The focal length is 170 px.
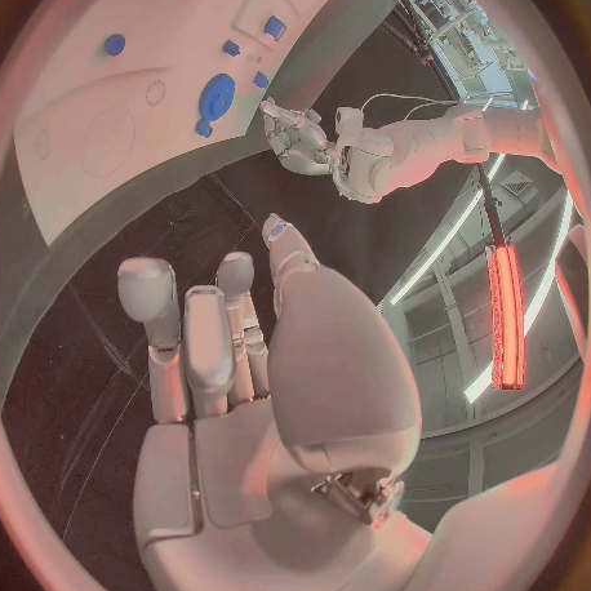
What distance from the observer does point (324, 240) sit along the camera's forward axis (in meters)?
1.063

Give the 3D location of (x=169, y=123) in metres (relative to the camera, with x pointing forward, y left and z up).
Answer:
(0.136, 0.151, 0.170)

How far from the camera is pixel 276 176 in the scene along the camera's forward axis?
2.816 feet

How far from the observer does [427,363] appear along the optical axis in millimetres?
2320

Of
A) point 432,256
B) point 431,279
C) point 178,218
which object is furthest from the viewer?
point 431,279

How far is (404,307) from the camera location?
8.105 feet

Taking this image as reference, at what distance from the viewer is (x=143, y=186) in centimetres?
16.8

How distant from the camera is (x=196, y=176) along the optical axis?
0.285m

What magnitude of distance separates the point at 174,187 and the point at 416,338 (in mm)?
3100

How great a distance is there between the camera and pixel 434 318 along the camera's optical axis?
7.606ft

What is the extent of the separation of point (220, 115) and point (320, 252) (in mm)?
955

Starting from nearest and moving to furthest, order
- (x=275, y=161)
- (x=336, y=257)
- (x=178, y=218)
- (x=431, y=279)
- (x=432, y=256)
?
(x=178, y=218) < (x=275, y=161) < (x=336, y=257) < (x=432, y=256) < (x=431, y=279)

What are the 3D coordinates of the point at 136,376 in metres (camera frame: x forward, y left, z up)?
(0.445, 0.581, -0.242)

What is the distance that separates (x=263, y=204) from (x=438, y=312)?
2922 millimetres

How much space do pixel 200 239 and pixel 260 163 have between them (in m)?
0.449

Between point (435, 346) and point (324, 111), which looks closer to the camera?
point (324, 111)

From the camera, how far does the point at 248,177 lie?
84.6 cm

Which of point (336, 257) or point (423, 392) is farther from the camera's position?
point (423, 392)

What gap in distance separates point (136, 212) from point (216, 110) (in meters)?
0.172

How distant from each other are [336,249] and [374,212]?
316mm

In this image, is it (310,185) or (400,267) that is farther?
(400,267)

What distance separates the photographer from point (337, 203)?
951 mm

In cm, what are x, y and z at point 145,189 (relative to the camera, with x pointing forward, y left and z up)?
(17.4, 21.5, 12.4)
